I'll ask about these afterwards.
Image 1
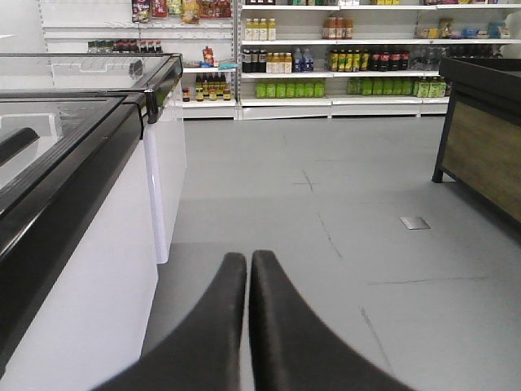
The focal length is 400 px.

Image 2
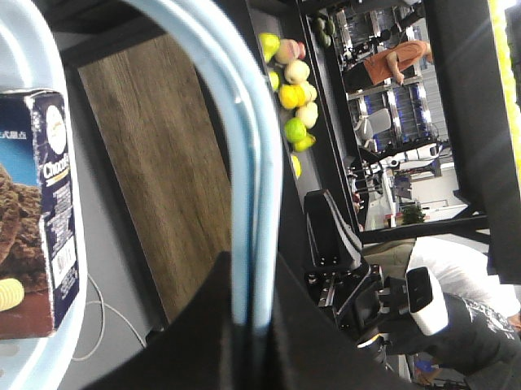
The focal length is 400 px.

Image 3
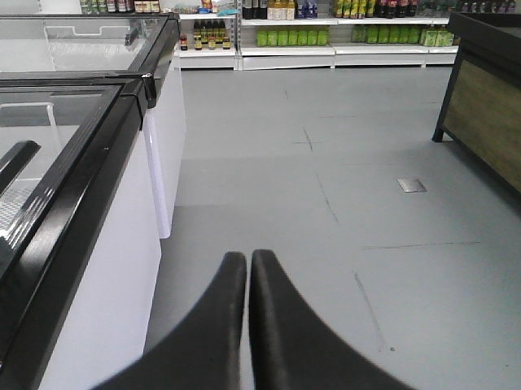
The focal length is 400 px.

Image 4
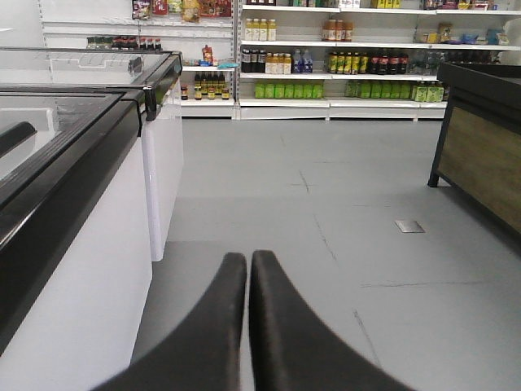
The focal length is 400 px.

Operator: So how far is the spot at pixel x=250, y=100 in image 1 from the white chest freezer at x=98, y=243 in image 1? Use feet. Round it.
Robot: I get 11 ft.
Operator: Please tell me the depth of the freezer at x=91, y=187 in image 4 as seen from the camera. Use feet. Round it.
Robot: 2 ft or so.
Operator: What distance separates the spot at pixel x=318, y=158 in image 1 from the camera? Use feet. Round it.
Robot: Looks like 9 ft.
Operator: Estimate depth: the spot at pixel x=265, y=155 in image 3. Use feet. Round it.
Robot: The spot at pixel x=265, y=155 in image 3 sits about 8 ft away.
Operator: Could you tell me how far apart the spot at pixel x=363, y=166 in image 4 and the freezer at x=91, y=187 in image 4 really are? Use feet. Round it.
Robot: 8 ft
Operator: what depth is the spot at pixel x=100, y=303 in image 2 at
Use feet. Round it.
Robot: 4 ft.
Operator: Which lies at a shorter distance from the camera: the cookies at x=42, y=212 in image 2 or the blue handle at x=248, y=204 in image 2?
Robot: The closer one is the blue handle.
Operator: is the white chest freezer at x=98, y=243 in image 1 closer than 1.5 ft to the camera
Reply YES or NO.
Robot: NO
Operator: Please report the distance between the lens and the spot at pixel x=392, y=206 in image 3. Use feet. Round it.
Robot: Its depth is about 6 ft.
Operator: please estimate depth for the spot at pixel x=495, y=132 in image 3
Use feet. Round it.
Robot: The spot at pixel x=495, y=132 in image 3 sits about 6 ft away.
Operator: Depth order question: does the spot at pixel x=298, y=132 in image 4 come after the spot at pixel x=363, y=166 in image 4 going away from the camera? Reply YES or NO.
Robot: YES
